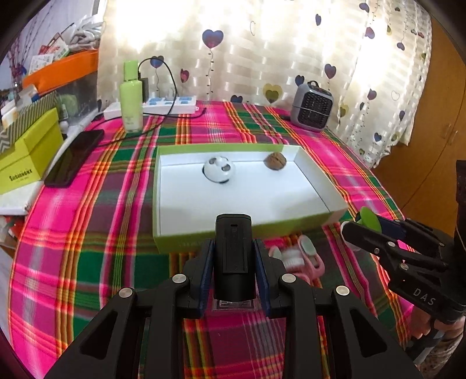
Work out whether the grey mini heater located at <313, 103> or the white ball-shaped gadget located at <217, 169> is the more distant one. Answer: grey mini heater
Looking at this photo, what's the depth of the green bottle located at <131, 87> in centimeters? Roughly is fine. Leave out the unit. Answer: 25
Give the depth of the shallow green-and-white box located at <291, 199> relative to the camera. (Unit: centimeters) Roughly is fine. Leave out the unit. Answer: 25
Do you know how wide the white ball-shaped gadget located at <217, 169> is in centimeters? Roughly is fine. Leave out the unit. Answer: 4
